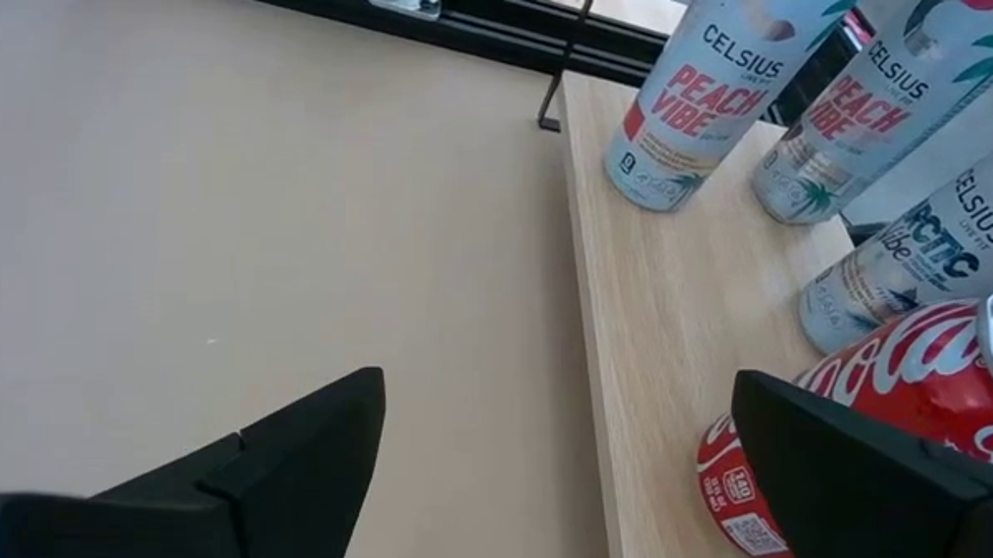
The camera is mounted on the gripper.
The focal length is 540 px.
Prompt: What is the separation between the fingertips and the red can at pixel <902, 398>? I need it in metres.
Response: 0.099 metres

